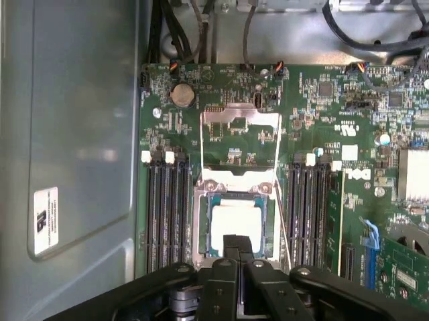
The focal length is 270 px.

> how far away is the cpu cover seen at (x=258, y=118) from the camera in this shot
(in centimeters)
22.7 cm
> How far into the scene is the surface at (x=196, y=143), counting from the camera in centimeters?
23.5 cm
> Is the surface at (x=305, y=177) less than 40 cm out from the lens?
yes
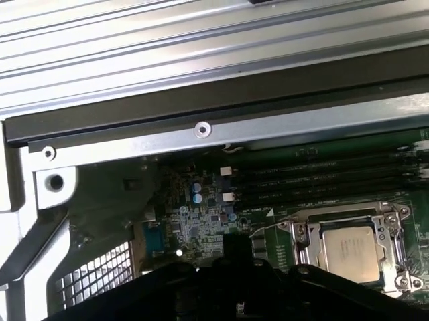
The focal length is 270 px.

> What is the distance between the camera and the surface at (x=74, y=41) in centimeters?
26.7 cm
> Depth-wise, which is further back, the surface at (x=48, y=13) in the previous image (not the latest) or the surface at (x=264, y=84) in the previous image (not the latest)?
the surface at (x=264, y=84) in the previous image (not the latest)
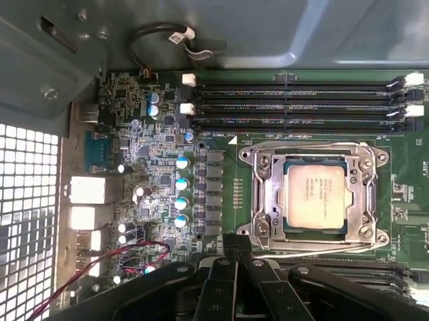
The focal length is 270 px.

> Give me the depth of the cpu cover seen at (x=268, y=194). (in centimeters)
18.2 cm
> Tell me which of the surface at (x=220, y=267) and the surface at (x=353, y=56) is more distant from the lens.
the surface at (x=353, y=56)
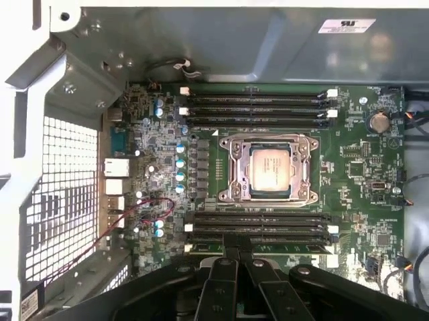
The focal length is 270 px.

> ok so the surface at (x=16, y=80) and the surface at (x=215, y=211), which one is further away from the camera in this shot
the surface at (x=215, y=211)
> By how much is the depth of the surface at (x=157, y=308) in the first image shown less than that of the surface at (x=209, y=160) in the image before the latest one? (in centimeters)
9.0 cm
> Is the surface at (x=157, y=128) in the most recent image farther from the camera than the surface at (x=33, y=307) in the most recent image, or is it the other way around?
the surface at (x=157, y=128) in the most recent image
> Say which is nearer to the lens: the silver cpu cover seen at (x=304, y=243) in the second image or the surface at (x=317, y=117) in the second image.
the surface at (x=317, y=117) in the second image
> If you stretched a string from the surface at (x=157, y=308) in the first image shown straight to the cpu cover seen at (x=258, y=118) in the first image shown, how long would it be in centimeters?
17.0 cm
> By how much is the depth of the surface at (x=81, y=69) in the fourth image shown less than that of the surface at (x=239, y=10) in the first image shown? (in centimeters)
8.1 cm
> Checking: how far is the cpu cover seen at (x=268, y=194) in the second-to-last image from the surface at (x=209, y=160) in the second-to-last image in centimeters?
4.7 cm
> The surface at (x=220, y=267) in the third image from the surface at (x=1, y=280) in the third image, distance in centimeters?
10.7 cm
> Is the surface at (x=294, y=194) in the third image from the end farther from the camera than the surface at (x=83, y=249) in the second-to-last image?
yes
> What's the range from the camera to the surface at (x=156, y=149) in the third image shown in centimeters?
19.6 cm
